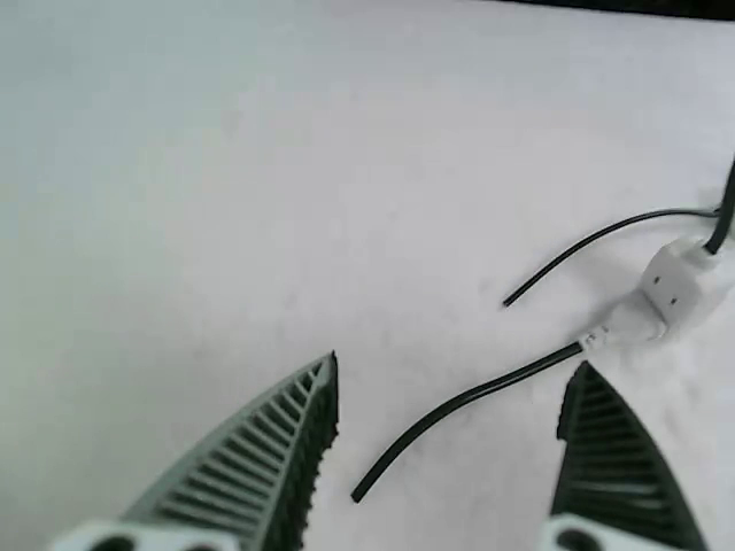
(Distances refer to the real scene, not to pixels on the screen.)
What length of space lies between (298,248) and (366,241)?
0.033m

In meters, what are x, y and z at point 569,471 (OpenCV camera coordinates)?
(0.035, 0.033, 0.085)

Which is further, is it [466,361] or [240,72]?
[240,72]

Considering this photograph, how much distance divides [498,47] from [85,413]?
0.276 m

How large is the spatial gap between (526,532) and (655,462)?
129 mm

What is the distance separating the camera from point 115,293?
0.243 m

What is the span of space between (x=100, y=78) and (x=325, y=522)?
10.45 inches

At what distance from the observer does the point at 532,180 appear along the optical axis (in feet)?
0.836

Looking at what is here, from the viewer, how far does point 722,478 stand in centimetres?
19.7

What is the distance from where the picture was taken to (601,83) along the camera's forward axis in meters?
0.277

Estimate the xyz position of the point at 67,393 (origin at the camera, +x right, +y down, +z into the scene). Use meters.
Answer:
(-0.124, 0.053, 0.225)

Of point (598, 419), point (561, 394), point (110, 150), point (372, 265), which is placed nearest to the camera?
point (598, 419)

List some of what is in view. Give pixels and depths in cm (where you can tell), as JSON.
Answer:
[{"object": "white connected plug", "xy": [672, 293], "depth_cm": 20.8}, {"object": "loose black wire", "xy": [457, 402]}]

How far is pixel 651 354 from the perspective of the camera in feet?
0.712

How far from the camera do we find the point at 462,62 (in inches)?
11.38

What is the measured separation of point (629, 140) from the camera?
0.261m

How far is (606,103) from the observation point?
0.888ft

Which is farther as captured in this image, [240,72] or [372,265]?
[240,72]
